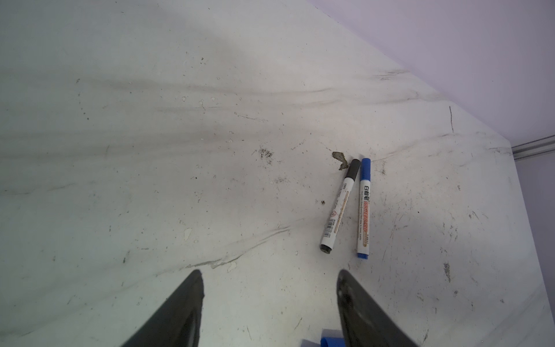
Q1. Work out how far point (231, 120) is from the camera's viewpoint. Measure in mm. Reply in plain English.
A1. Seen from the camera, point (231, 120) lies at a depth of 245 mm.

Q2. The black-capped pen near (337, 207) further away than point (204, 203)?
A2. yes

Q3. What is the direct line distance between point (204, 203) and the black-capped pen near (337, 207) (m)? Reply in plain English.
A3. A straight line from point (204, 203) to the black-capped pen near (337, 207) would be 0.168 m long.

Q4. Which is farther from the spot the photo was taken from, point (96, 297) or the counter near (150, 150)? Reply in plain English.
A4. Comparing the counter near (150, 150) and point (96, 297), the more distant object is the counter near (150, 150).

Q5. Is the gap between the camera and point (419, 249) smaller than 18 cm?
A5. no

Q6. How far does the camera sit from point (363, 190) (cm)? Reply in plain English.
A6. Point (363, 190) has a depth from the camera of 28.4 cm.

